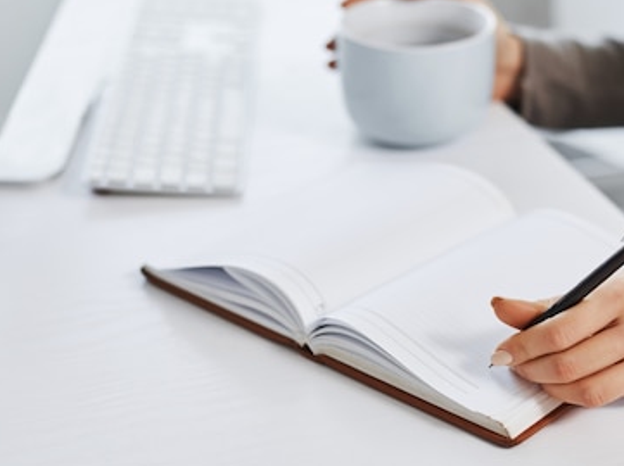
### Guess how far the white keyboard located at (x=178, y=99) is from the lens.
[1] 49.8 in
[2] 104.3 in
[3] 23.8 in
1

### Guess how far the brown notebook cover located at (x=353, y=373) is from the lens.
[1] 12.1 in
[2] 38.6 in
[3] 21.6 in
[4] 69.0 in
2

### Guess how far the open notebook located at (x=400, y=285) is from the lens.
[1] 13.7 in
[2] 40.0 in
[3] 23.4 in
2

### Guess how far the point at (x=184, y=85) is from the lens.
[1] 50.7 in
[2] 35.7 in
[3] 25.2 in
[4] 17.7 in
1

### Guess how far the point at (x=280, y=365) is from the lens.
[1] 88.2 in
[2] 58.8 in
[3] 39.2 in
3

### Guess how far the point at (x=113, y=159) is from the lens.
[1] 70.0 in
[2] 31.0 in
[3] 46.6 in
3

